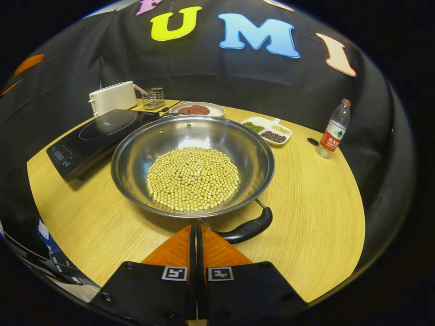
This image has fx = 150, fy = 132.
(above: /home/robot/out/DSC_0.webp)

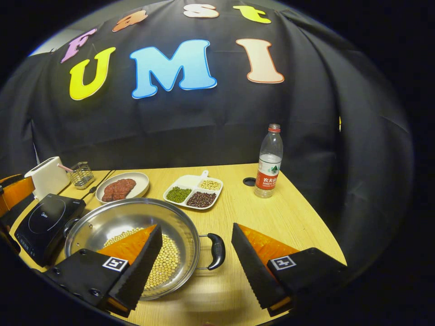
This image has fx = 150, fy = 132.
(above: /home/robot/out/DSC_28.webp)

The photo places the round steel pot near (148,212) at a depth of 29.1 centimeters.
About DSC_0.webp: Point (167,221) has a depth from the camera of 20.0 centimeters.
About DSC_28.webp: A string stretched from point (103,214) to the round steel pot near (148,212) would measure 11.5 centimeters.
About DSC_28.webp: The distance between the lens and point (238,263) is 21.6 centimeters.
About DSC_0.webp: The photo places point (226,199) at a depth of 23.7 centimeters.
